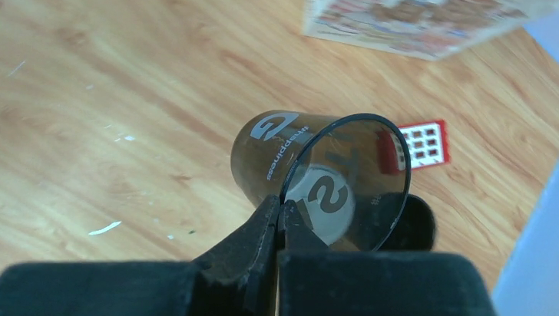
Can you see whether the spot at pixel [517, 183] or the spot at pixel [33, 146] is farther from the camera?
Of the spot at pixel [517, 183] and the spot at pixel [33, 146], the camera is farther from the spot at pixel [517, 183].
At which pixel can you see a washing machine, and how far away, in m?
No washing machine in view, so I can't say.
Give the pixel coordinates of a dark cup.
[293, 146]
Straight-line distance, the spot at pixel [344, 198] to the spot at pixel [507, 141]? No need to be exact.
The vector from the spot at pixel [344, 198] to the spot at pixel [507, 141] has a length of 0.47 metres.
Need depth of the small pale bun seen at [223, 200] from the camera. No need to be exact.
There isn't a small pale bun in this view.
